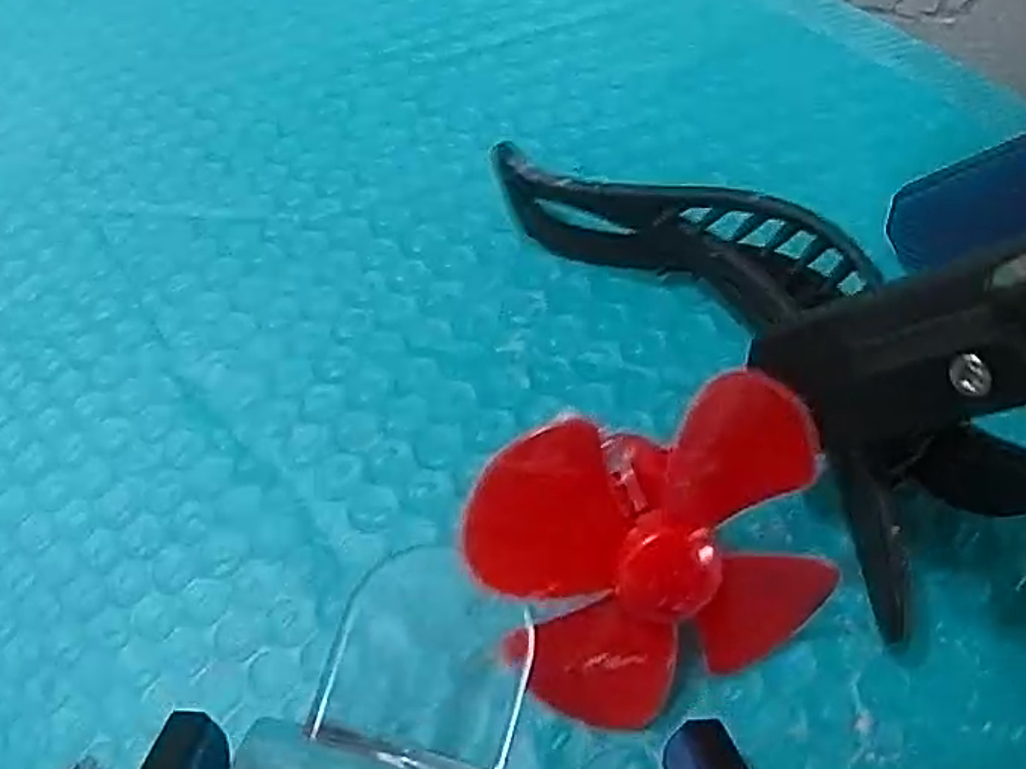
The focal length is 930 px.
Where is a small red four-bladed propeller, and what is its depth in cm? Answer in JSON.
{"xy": [577, 508], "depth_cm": 11.2}
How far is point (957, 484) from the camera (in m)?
0.127
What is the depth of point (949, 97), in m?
0.168
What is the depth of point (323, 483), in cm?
15.3
